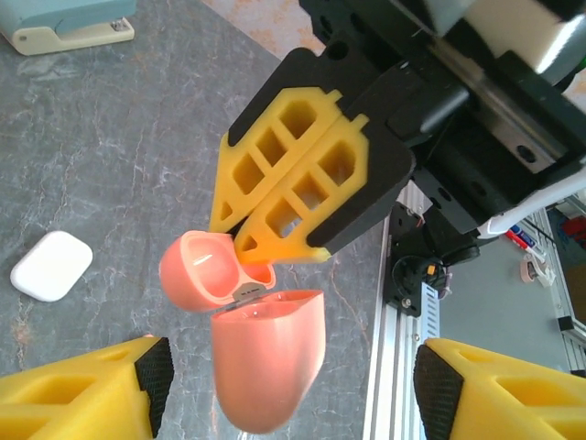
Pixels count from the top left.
Prompt: the spot at pixel (516, 51) vs the spot at pixel (453, 279), which is further away
Response: the spot at pixel (453, 279)

Prompt: How much distance separates the camera from the spot at pixel (319, 199) (cm)? Round it.
Response: 11 cm

Prompt: I'm trying to tell which is farther from the camera, the spot at pixel (352, 136) or the spot at pixel (195, 329).
Response: the spot at pixel (195, 329)

Prompt: Tell me if the spot at pixel (227, 298) is farther away than the spot at pixel (84, 255). Return a boolean.
Response: false

